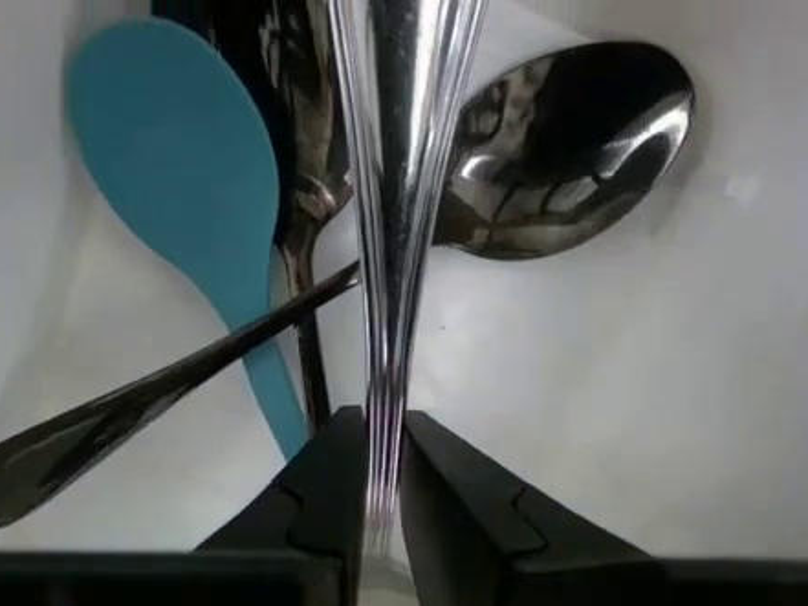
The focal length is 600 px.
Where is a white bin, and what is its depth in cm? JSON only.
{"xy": [671, 367], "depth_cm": 15.0}
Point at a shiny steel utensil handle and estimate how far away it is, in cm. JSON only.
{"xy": [21, 473], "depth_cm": 12.2}
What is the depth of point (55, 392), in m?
0.151
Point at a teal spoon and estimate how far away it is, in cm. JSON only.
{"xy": [167, 121], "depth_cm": 10.9}
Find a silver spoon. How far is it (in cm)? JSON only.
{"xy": [594, 176], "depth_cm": 12.7}
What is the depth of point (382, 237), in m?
0.089
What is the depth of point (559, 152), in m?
0.127
